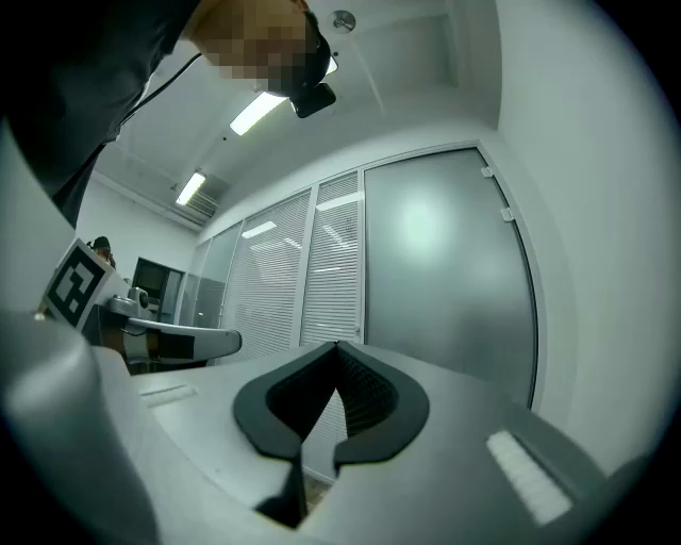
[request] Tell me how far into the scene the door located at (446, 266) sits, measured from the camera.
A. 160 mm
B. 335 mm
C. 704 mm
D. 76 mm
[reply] C. 704 mm
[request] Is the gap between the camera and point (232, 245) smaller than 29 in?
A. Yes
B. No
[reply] B. No
